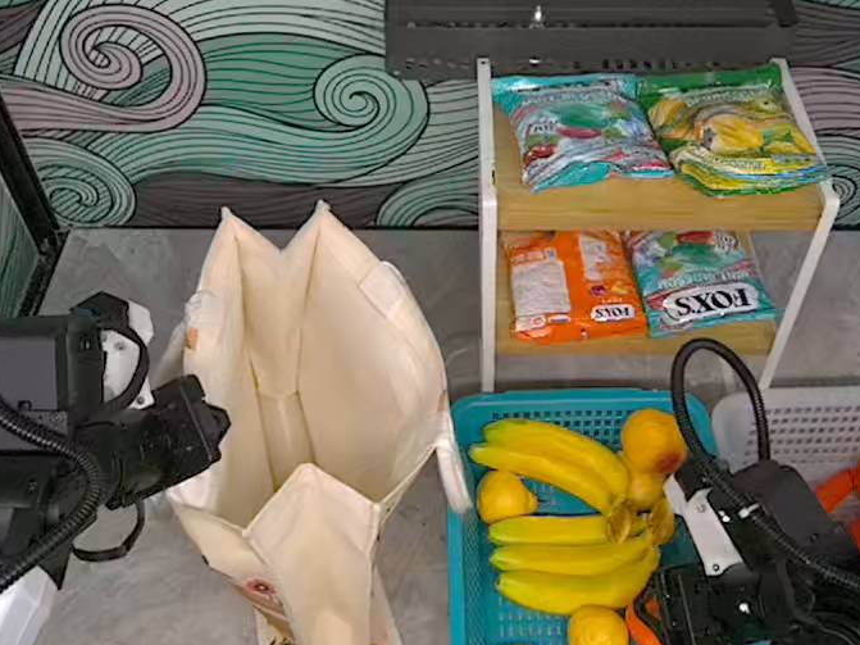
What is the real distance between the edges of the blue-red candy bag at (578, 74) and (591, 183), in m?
0.127
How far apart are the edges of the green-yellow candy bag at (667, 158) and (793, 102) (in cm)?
13.7
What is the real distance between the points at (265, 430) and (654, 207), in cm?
46.5
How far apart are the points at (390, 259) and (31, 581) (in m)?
0.427
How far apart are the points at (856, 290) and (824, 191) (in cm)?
46.3
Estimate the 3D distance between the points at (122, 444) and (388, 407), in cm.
28.0
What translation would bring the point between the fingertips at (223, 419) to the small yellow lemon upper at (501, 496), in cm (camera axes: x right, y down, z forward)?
23.6, 10.0, 18.6
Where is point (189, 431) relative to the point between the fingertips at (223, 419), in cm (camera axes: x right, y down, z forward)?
0.2, -0.5, -10.8
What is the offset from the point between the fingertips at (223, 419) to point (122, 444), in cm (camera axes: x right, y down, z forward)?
-3.1, -0.2, -14.6
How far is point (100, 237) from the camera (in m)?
1.225
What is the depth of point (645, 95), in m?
0.863
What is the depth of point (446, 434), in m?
0.726
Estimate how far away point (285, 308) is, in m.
0.874
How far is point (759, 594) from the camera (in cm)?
66.8
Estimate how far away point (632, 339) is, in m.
0.915
